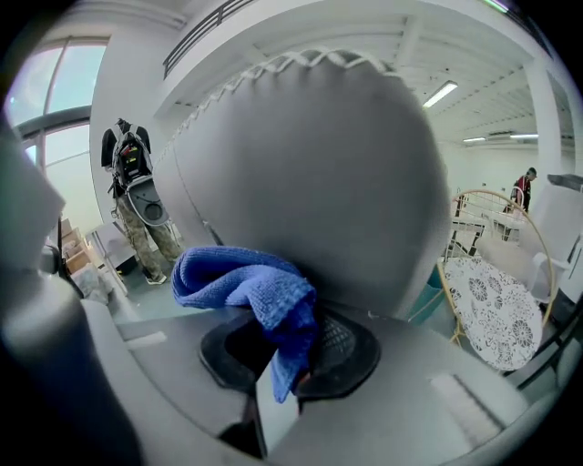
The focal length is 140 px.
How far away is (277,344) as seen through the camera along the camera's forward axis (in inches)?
2.67
